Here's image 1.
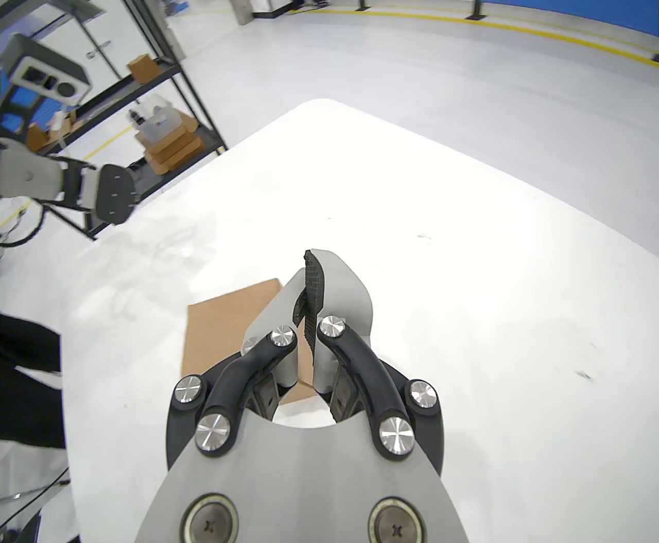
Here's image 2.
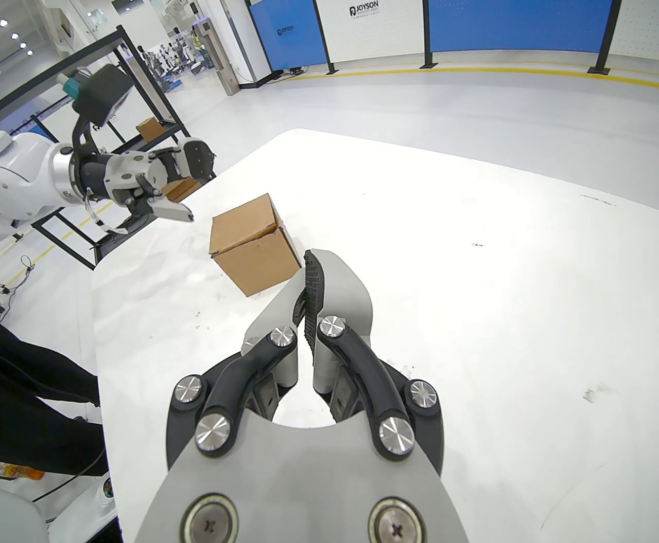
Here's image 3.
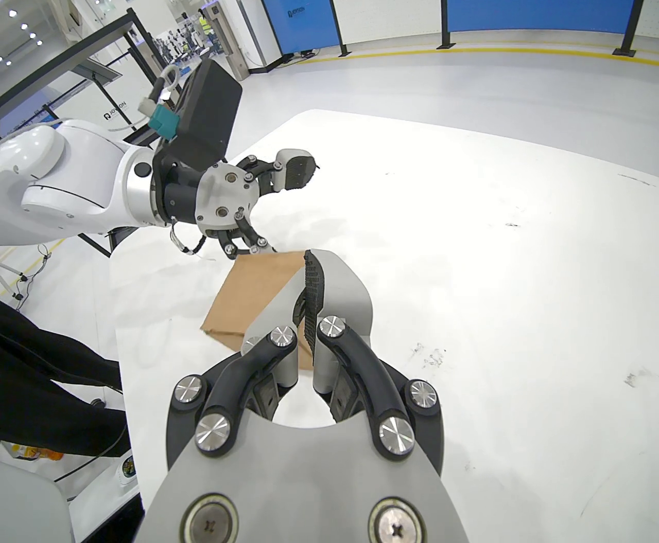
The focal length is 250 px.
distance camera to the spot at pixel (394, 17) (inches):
90.7
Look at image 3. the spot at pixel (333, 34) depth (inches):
113.0
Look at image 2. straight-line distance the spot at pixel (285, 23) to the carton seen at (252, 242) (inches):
162.6
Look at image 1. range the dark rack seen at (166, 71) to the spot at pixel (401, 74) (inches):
58.0
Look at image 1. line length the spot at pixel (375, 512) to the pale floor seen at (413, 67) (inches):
88.6
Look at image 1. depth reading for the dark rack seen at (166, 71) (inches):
35.8
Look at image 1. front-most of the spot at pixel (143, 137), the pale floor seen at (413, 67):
spot at pixel (143, 137)
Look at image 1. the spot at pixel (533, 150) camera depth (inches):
42.4
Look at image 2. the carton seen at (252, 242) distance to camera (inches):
10.9
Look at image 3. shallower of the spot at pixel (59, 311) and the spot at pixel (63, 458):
spot at pixel (63, 458)
